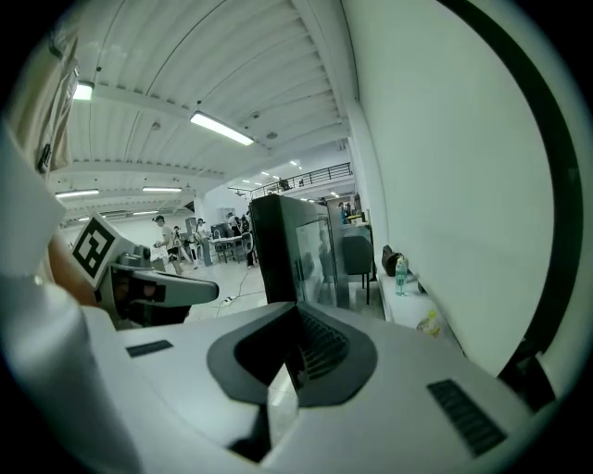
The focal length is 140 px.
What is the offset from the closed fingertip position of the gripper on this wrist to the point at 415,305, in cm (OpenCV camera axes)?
(75.5, 40.4, 54.6)

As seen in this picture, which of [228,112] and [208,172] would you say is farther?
[208,172]

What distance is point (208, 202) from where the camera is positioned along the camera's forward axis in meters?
4.462

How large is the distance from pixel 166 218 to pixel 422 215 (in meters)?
6.879

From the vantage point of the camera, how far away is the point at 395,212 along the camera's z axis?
47.99 inches

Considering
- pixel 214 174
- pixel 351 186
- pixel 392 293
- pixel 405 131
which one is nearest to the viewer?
pixel 405 131

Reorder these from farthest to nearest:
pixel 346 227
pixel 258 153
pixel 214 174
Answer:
1. pixel 214 174
2. pixel 258 153
3. pixel 346 227

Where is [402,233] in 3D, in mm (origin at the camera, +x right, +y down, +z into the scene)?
(944, 16, 1059)

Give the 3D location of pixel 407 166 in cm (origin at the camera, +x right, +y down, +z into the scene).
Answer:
(73.6, -43.5, 72.6)

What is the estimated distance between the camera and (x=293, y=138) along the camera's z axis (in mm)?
2915

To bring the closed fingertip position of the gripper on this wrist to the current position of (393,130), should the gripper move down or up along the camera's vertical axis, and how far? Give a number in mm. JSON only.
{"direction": "up", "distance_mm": 802}

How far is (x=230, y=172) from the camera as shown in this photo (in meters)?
3.972

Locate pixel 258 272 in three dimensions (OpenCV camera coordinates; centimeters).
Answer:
(-80.1, 89.0, 293.5)

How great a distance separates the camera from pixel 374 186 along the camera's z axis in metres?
1.562

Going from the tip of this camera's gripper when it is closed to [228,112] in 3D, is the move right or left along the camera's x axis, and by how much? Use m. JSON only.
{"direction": "left", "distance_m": 1.052}

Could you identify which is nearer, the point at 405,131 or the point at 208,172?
the point at 405,131

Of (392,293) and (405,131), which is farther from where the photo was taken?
(392,293)

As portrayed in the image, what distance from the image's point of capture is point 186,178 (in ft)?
11.064

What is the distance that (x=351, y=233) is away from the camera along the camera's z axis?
1.774 m

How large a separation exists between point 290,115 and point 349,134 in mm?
1303

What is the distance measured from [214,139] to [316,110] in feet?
6.660

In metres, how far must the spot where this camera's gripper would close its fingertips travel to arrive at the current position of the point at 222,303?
2.259

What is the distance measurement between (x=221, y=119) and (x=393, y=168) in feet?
8.466

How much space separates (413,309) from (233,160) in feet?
14.226

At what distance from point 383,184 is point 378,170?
18.3 centimetres

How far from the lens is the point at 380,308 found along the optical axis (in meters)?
1.225

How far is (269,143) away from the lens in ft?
9.780
